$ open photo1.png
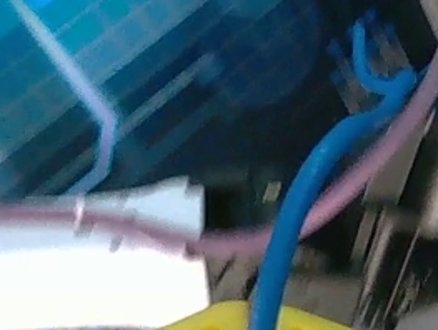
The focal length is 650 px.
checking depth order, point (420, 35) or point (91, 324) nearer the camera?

Point (91, 324)

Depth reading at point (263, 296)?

3.1 inches

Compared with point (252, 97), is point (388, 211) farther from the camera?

No

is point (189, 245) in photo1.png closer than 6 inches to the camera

No

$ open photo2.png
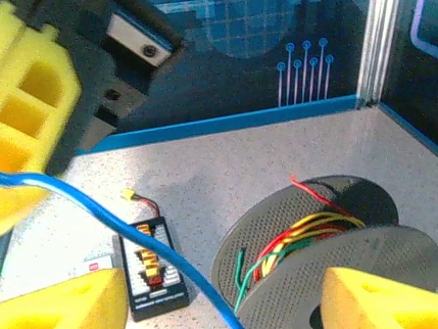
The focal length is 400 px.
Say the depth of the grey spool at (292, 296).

12.6 inches

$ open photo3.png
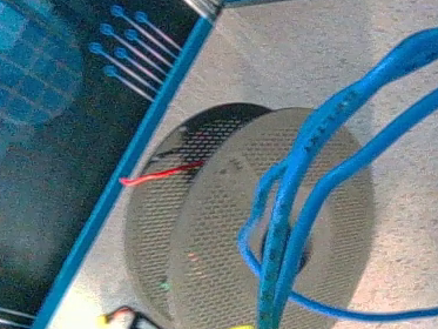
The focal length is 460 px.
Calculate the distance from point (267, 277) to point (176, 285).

8.1 inches

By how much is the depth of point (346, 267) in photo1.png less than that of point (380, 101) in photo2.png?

22.3 inches

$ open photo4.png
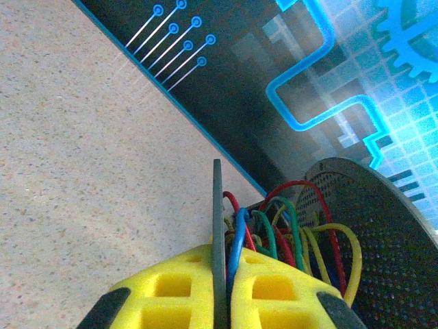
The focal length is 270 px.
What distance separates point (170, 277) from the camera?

2.8 inches

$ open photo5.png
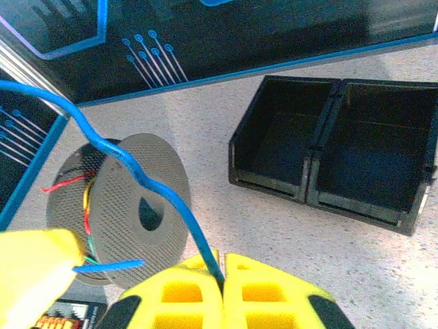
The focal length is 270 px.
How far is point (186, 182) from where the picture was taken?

17.0 inches

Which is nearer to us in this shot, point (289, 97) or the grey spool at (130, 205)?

The grey spool at (130, 205)

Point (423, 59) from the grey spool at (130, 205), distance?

20.0 inches

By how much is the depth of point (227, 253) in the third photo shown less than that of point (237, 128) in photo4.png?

11.2 inches

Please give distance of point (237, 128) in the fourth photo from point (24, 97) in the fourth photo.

15.1 inches

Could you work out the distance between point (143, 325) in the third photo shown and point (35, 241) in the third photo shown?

12.8 inches

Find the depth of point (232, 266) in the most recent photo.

3.1 inches

